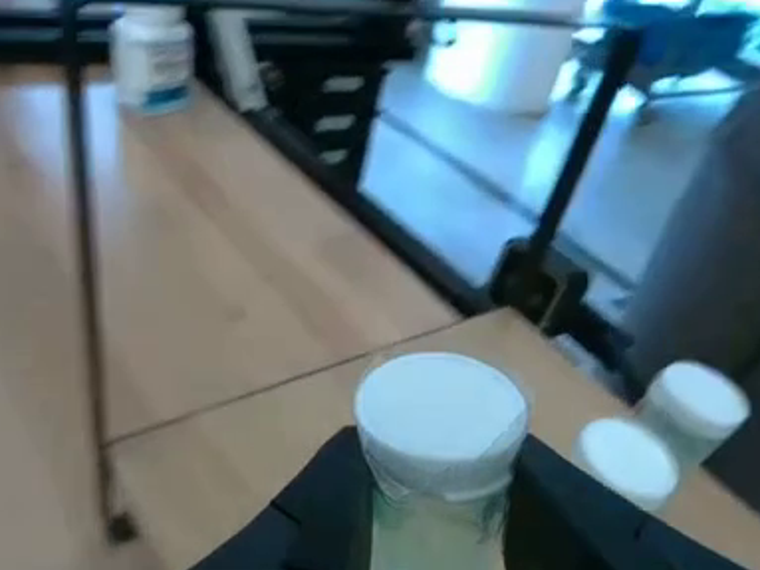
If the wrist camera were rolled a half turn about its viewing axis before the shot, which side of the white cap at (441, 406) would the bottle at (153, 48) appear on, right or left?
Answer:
right
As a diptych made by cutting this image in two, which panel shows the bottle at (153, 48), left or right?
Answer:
left
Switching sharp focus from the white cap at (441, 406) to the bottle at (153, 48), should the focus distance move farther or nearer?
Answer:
farther
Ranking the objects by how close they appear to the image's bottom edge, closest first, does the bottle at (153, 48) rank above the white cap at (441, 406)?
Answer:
no
